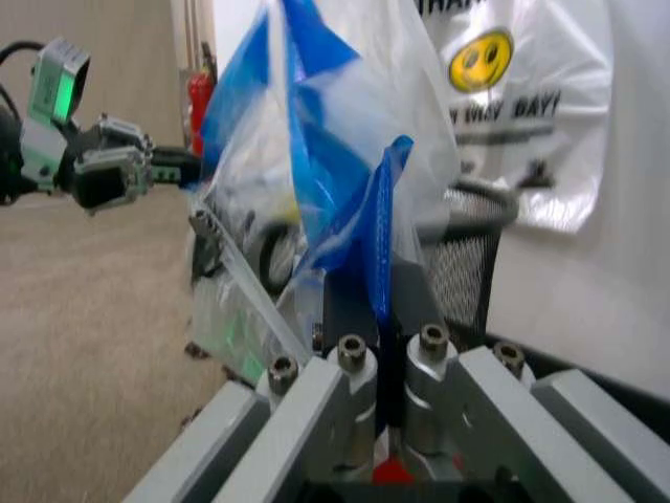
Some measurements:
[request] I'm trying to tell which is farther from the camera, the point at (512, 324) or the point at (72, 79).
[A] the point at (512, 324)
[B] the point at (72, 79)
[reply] [A] the point at (512, 324)
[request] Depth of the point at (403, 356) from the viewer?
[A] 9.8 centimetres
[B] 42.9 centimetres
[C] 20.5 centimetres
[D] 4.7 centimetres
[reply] [A] 9.8 centimetres
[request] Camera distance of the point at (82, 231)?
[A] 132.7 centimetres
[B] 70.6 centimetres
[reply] [A] 132.7 centimetres
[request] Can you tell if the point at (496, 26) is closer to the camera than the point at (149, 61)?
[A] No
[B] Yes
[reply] [B] Yes
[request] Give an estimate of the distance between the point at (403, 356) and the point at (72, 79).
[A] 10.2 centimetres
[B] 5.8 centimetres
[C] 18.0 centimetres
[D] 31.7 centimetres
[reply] [D] 31.7 centimetres
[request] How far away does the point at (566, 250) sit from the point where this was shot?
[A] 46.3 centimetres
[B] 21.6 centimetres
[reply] [A] 46.3 centimetres
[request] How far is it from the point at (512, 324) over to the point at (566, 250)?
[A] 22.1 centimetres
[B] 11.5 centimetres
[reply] [B] 11.5 centimetres
